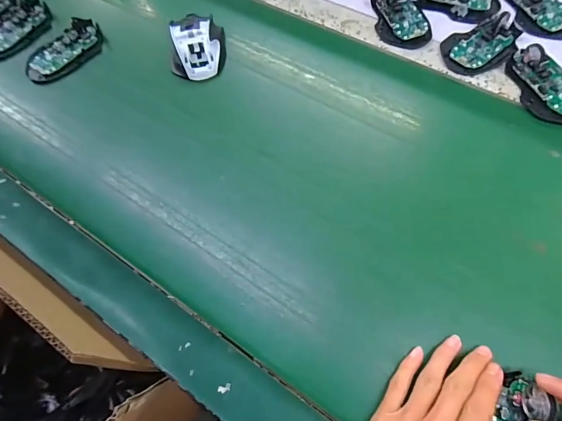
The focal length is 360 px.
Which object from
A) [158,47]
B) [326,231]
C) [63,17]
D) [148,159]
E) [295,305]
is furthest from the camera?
[63,17]

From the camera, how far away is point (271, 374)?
1.059ft

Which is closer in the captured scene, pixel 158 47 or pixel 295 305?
pixel 295 305

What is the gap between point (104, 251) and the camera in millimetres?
381

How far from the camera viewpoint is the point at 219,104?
0.441m

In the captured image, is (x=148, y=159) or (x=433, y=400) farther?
(x=148, y=159)

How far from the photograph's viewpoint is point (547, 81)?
0.405m

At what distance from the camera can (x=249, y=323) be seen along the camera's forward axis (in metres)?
0.337

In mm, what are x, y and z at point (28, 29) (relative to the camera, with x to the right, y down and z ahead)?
(-366, -264, 528)

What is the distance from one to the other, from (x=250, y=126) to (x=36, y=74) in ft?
1.036

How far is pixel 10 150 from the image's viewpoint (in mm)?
456

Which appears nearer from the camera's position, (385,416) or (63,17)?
(385,416)

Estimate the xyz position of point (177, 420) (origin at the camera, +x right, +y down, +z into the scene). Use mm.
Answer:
(-150, 308, 543)

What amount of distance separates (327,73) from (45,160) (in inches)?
14.35

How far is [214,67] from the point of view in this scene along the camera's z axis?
0.469 meters

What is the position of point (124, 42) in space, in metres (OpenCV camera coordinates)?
(-0.222, -0.240, 0.509)

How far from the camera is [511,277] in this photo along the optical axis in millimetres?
348

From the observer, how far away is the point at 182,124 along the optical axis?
43.2 cm

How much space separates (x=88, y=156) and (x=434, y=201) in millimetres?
403

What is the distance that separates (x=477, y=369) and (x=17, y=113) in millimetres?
595

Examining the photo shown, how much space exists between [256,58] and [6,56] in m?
0.357

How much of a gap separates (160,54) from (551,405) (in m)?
0.549

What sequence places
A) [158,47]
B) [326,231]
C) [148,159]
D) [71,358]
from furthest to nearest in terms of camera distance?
[158,47] > [148,159] > [326,231] > [71,358]
